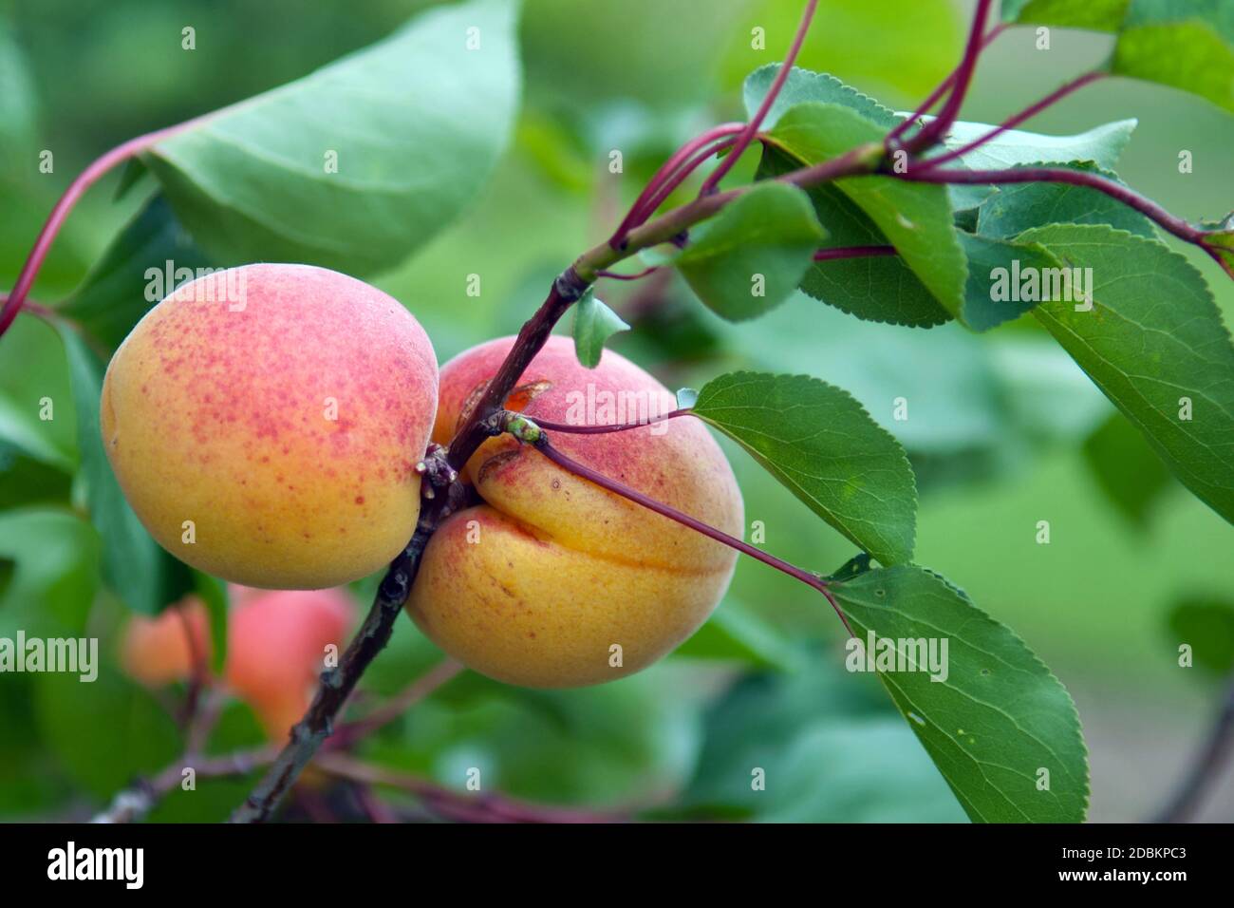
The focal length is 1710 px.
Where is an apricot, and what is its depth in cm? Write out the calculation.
Pixel: (572, 530)
Endpoints: (526, 686), (627, 360)
Span in the image = sqrt((627 - 526)^2 + (686 - 360)^2) = 341 px
Physical span: about 5.7 cm
Depth = focal length * physical span / span in the image = 1710 * 5.7 / 341 = 28.6 cm
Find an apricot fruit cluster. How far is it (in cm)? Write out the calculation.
Pixel: (253, 646)
Endpoints: (120, 653), (345, 644)
Span in the image = sqrt((345 - 120)^2 + (653 - 644)^2) = 225 px
Physical span: about 5.9 cm
Depth = focal length * physical span / span in the image = 1710 * 5.9 / 225 = 44.8 cm
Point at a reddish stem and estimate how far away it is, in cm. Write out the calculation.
Pixel: (1070, 180)
Endpoints: (897, 173), (1205, 233)
Span in the image = sqrt((1205 - 897)^2 + (233 - 173)^2) = 314 px
Physical span: about 4.8 cm
Depth = focal length * physical span / span in the image = 1710 * 4.8 / 314 = 26.1 cm
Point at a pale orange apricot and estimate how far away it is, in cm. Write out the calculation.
Pixel: (167, 644)
Endpoints: (124, 671), (208, 617)
Span in the image = sqrt((208 - 124)^2 + (671 - 617)^2) = 100 px
Physical span: about 2.6 cm
Depth = focal length * physical span / span in the image = 1710 * 2.6 / 100 = 44.5 cm
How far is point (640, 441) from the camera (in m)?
0.288
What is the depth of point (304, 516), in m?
0.273
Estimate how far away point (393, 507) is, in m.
0.278
